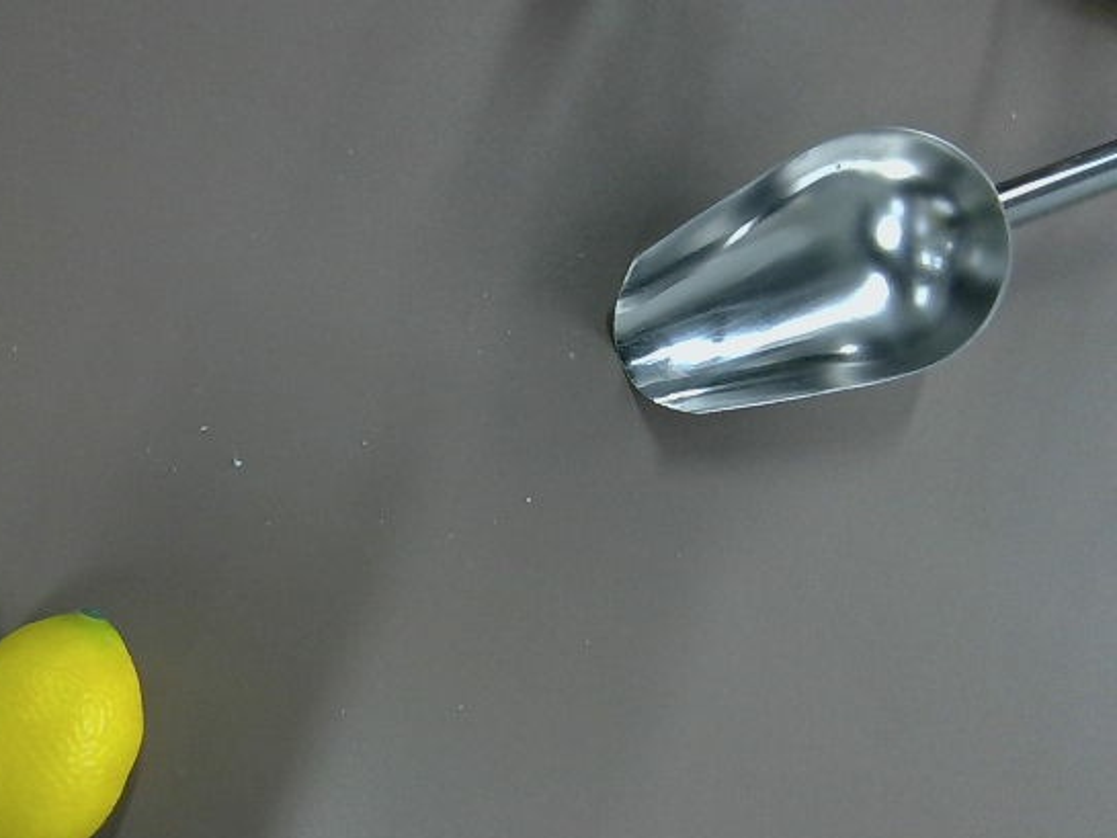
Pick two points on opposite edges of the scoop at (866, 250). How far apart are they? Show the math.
Physical span ~ 9.7 cm
Endpoints: (844, 135), (892, 378)
Apparent span = sqrt((892 - 844)**2 + (378 - 135)**2) = 248 px
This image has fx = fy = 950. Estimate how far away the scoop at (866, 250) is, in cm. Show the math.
Depth = focal length * physical span / apparent span = 950 * 9.7 / 248 = 37.2 cm
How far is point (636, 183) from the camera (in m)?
0.402
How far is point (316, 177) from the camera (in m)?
0.395
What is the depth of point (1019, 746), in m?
0.384
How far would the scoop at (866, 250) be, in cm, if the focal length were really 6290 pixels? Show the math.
Depth = focal length * physical span / apparent span = 6290 * 9.7 / 248 = 246.0 cm
